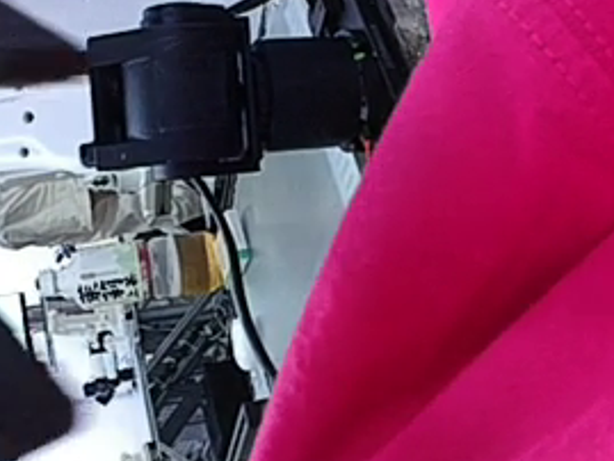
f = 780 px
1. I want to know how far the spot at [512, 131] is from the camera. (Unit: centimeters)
roughly 8.6 centimeters
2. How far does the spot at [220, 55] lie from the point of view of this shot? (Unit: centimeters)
roughly 36.9 centimeters
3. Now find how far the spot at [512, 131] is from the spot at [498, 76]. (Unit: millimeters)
roughly 7 millimeters
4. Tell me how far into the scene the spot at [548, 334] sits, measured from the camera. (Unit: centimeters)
roughly 8.0 centimeters
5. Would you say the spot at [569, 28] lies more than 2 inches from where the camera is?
yes
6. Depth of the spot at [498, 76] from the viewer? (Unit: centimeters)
roughly 8.6 centimeters
